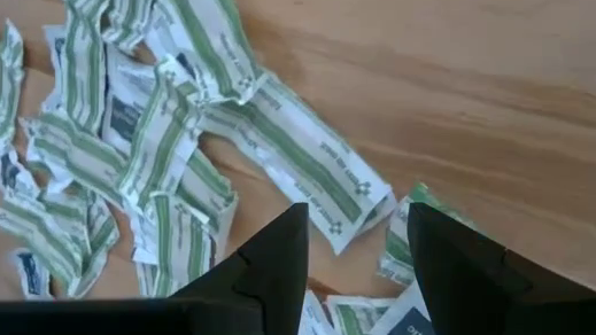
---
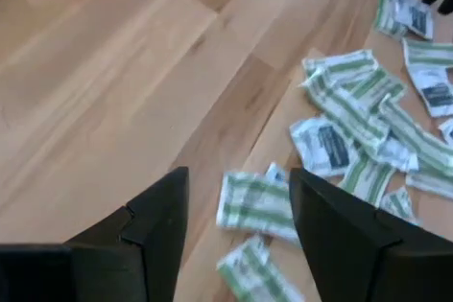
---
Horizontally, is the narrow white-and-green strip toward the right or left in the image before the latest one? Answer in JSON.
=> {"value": "left"}
